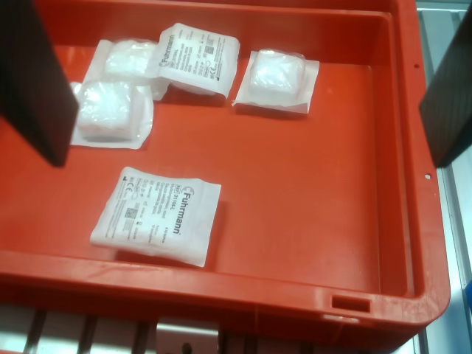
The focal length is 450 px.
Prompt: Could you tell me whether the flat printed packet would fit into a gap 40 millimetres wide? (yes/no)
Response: no

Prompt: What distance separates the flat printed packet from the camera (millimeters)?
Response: 344

